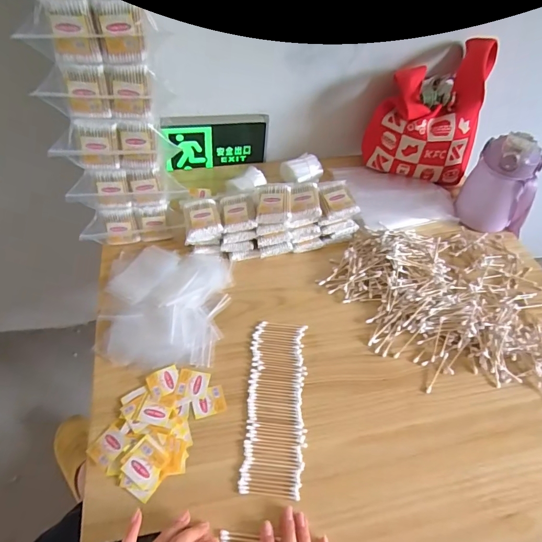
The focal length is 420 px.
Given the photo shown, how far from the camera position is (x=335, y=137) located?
93.1 cm

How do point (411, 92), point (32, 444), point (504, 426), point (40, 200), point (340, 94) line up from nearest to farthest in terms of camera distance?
point (504, 426) < point (411, 92) < point (340, 94) < point (32, 444) < point (40, 200)

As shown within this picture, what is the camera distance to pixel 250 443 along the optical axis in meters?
0.524

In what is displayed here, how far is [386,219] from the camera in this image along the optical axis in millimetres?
803

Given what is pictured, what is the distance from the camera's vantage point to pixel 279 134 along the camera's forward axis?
2.892 feet

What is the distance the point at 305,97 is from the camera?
858 millimetres

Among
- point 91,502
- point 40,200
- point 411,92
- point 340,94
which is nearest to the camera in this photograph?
point 91,502

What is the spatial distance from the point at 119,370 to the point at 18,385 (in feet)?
2.146

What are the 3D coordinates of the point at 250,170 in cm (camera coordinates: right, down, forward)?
(-4.0, -19.7, 82.2)

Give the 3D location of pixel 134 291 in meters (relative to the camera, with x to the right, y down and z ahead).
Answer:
(-0.213, 0.031, 0.650)

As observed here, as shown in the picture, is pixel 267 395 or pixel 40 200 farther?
pixel 40 200

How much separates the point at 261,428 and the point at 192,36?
66.6 centimetres

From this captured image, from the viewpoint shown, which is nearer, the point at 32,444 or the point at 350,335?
the point at 350,335

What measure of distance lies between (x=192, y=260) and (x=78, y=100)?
0.282 m

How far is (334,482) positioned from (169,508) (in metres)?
0.194

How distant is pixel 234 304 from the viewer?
0.664 metres

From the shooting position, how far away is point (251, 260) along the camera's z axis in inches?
28.64

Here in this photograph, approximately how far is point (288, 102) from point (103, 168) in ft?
1.334

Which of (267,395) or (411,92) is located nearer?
(267,395)

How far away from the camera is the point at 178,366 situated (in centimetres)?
58.9

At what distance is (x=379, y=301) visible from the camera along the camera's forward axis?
0.679 metres

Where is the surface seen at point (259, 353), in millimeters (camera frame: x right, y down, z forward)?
(-17, 120, 608)

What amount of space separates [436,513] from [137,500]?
34.3 centimetres
